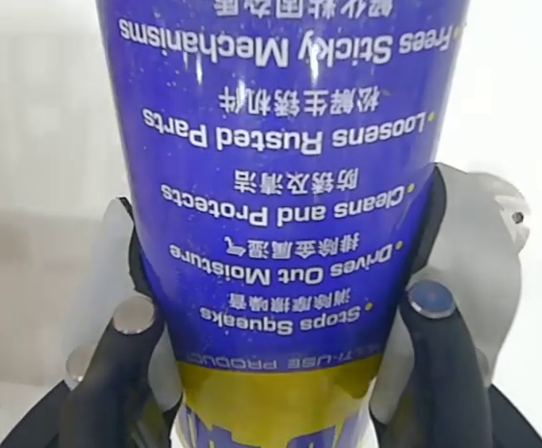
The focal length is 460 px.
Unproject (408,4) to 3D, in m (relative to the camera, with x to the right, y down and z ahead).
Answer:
(0.019, -0.029, 0.059)

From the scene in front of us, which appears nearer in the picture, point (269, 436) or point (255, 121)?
point (255, 121)

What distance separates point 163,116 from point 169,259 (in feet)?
0.097

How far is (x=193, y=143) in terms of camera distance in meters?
0.069

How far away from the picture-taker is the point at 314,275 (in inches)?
3.21

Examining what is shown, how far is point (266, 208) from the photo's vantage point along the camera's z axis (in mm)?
73

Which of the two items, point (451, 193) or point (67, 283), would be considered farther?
point (67, 283)

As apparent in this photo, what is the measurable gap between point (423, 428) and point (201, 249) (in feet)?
0.143

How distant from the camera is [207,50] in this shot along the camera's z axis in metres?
0.060

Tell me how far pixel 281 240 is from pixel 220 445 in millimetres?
62

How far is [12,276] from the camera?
316 mm

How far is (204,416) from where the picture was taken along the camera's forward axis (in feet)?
0.361

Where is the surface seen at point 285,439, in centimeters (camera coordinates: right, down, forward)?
(0.3, 4.8, 10.9)

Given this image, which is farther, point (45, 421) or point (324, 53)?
point (45, 421)

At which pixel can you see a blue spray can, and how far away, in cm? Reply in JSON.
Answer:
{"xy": [289, 4], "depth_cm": 5.5}

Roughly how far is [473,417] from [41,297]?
30.6cm

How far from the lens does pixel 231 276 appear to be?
0.270 ft

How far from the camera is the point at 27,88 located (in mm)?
273
